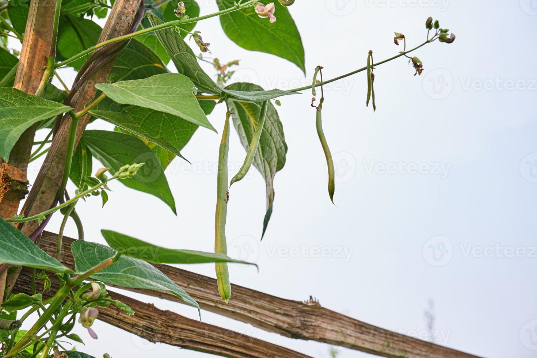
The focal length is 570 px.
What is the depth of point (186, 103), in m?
0.34
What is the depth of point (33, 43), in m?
0.45
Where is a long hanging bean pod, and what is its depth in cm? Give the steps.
Location: (222, 213)
Edges: (222, 298), (228, 111)
Span in pixels = sqrt((228 - 222)^2 + (298 - 111)^2) = 187 px
True span: about 14.5 cm
Distance from the camera = focal length * true span / span in pixels = 570 * 14.5 / 187 = 44.2 cm
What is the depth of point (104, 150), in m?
0.55
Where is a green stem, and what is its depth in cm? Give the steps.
Location: (360, 69)
Edges: (290, 91), (435, 38)
Span in pixels = sqrt((435 - 290)^2 + (91 - 38)^2) = 154 px
True span: about 12.4 cm
Distance from the camera = focal length * true span / span in pixels = 570 * 12.4 / 154 = 45.9 cm
